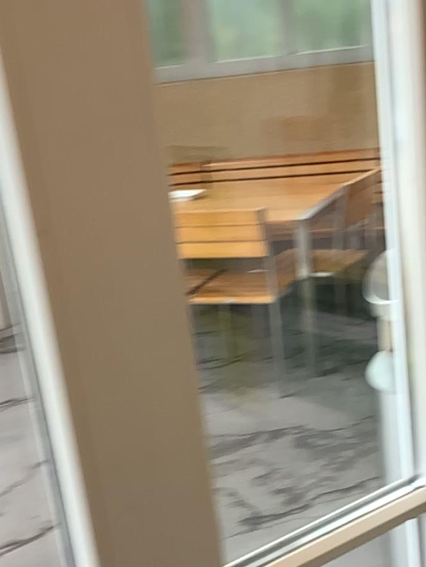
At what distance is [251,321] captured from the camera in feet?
6.93

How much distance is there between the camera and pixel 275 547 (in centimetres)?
126

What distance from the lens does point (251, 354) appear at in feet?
6.98

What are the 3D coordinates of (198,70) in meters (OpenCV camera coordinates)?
(-0.03, -0.41, 2.06)

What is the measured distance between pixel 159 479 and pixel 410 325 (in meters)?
0.43

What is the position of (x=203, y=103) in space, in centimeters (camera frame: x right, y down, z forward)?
(-2, -35, 210)

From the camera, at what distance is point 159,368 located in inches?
42.2

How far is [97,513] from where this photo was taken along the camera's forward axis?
1044 mm

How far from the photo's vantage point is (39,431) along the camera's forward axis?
3.05 m

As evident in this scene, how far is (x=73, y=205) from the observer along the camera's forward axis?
3.26ft

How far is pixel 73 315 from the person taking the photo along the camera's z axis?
1.01 metres

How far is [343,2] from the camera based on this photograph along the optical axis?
1652 mm

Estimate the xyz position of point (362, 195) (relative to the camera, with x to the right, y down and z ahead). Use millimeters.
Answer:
(242, -141, 1677)
